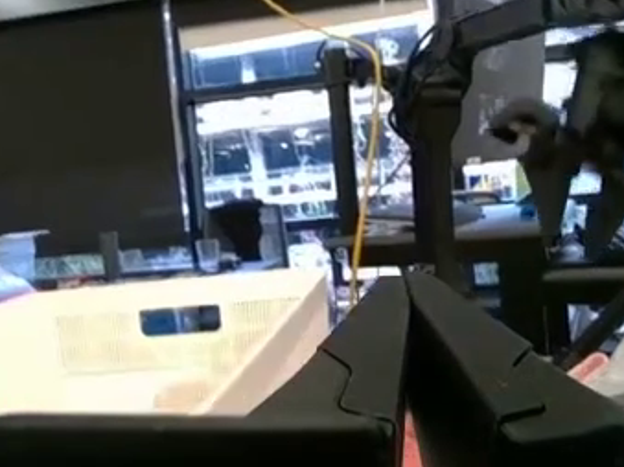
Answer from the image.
Q1. For this image, determine the depth of point 151,144. Use metres. Format: JSON
A1. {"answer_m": 3.32}

Q2. Find the depth of point 120,111. Use metres. Format: JSON
A2. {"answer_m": 3.31}

Q3. By how much does the camera's distance to point 83,210 exceed its distance to point 162,364? Use metres. Format: JSON
A3. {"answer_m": 2.80}

